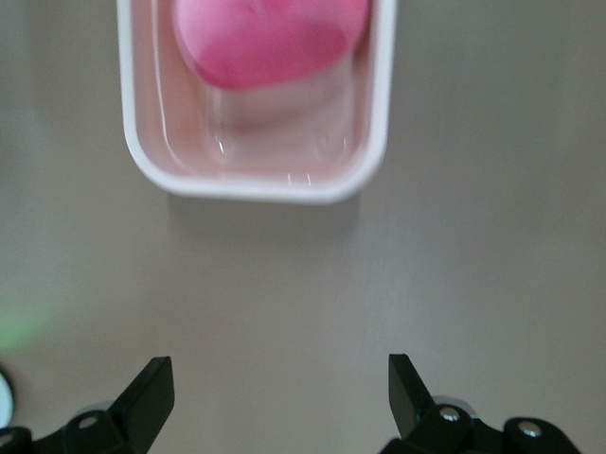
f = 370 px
(1) Is it the case that the toy near 271,39 is closer to the camera than pixel 241,244?
Solution: yes
(2) Give me the depth of pixel 379,384. Use centimeters. Roughly is fine.
Solution: ~49cm
(3) distance from camera to pixel 452,373 in centimeters? Roughly is fine.
Solution: ~48cm
